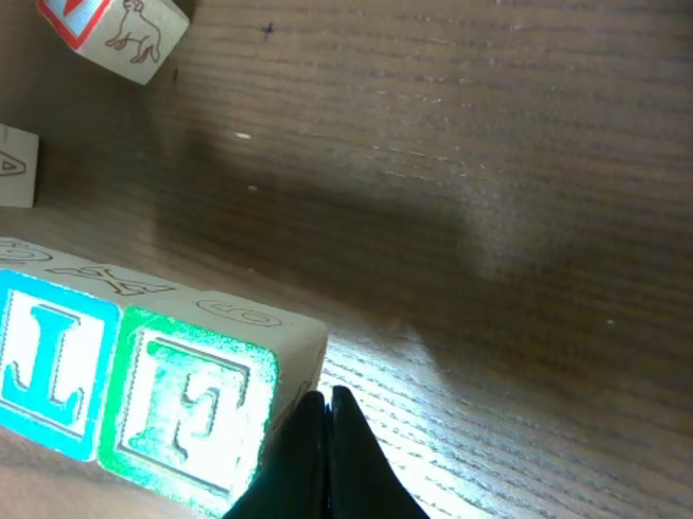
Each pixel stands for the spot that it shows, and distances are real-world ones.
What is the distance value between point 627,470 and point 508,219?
65mm

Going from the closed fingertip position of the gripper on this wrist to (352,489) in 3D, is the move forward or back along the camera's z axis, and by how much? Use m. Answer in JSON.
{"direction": "back", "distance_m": 0.036}

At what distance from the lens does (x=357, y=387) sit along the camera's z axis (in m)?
0.14

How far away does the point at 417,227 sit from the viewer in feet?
0.43

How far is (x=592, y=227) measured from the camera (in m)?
0.12

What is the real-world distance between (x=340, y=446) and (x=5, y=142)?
0.581ft

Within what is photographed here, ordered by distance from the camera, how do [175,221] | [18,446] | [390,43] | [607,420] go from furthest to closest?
[18,446] > [175,221] > [390,43] > [607,420]

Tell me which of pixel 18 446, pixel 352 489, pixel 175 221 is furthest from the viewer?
pixel 18 446

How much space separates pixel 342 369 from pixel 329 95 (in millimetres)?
82

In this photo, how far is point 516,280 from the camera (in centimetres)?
12.3

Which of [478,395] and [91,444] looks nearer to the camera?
[91,444]

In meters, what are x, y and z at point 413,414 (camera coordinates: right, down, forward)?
(0.018, 0.043, 0.131)

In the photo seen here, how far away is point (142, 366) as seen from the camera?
0.258ft

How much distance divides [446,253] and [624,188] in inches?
1.74

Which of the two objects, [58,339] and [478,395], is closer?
[58,339]

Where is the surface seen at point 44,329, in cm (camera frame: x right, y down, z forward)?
(-5.7, 1.3, 8.3)

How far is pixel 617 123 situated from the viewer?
117 mm

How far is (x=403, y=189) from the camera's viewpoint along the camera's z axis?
13.4cm

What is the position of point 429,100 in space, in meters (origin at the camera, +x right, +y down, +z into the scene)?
(0.023, -0.045, 0.132)

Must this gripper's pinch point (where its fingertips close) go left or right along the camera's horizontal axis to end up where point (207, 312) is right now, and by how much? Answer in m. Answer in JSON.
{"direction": "left", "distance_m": 0.019}

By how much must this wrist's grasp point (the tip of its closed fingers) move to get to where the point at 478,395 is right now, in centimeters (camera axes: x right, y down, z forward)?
(4.1, 0.1, 3.1)

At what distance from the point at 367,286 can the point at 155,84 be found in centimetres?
10.6

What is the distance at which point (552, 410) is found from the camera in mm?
120

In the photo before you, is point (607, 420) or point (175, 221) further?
point (175, 221)

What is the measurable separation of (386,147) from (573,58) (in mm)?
52

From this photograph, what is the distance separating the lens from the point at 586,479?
0.12m

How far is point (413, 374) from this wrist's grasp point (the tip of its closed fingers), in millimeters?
44
